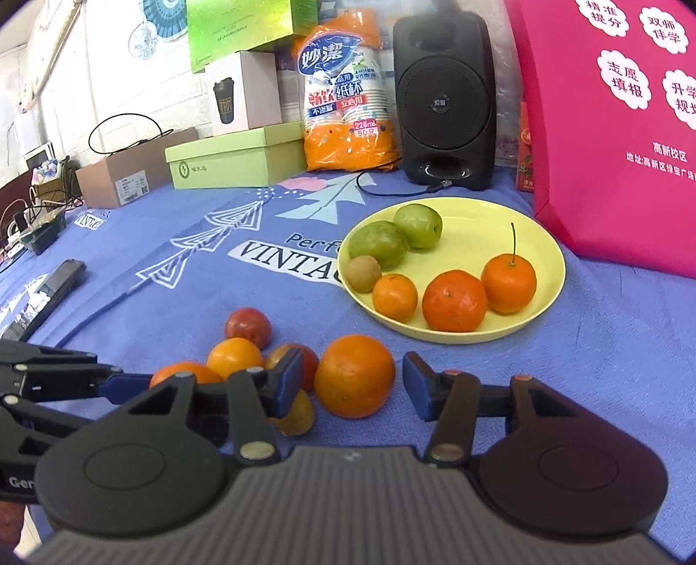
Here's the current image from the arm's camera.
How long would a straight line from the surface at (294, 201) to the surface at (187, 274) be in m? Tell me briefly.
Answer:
Just about 0.181m.
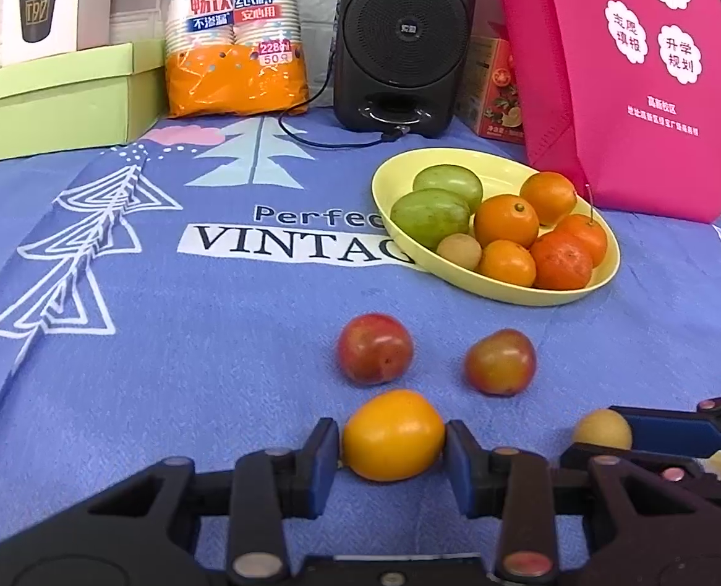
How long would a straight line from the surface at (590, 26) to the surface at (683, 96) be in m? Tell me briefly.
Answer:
Just about 0.154m.
